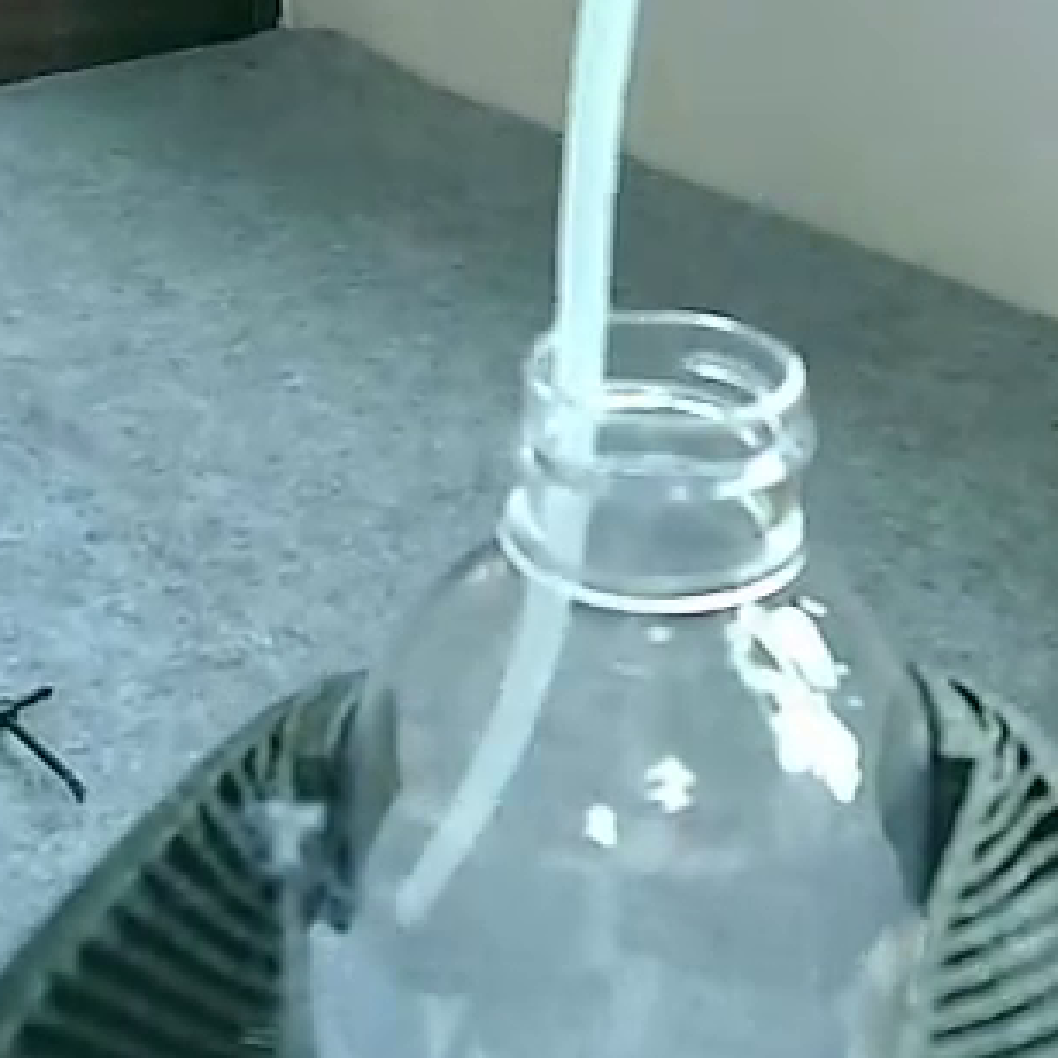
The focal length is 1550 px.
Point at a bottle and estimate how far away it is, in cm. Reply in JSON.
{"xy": [632, 1032], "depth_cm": 10.5}
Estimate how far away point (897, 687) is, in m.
0.114
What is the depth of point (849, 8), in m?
0.552
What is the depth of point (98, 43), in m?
0.736
